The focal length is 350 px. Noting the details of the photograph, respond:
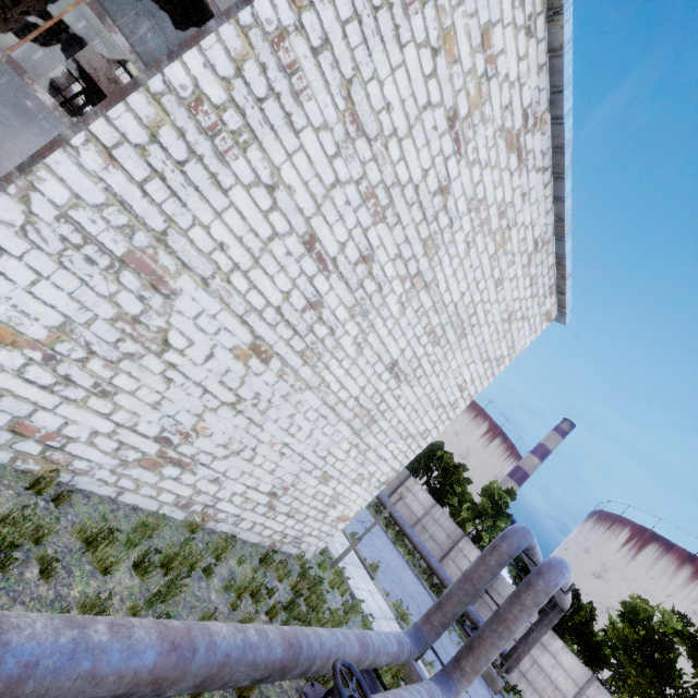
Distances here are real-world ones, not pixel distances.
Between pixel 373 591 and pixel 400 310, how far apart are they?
11124 millimetres

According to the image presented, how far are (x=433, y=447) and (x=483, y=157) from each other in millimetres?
29087

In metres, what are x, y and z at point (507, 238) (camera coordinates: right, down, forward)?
(3.76, -2.62, 8.27)

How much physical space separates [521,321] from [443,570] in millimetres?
18687

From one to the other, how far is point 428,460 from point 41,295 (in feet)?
99.1

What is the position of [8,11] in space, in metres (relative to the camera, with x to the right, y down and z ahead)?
(-13.69, -13.56, 14.02)

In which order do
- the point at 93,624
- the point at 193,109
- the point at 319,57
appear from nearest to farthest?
the point at 93,624
the point at 193,109
the point at 319,57

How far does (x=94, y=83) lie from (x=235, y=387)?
628 cm

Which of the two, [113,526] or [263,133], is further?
[113,526]

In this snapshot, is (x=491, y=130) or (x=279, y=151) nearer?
(x=279, y=151)

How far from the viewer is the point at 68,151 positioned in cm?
370

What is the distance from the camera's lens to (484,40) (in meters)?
5.62

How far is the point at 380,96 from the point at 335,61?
83 cm

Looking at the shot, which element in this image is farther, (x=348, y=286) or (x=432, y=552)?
(x=432, y=552)

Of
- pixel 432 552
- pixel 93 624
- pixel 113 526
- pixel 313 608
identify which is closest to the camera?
pixel 93 624

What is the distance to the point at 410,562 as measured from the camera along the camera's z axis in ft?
72.8

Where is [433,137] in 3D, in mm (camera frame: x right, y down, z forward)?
(1442, -3600, 5953)

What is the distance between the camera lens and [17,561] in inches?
159

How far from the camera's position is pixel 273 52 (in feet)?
13.9

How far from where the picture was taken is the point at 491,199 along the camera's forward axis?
7.38 m

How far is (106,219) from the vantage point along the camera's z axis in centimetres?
413

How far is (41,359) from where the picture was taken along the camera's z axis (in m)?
4.45

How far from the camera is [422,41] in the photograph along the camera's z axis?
201 inches
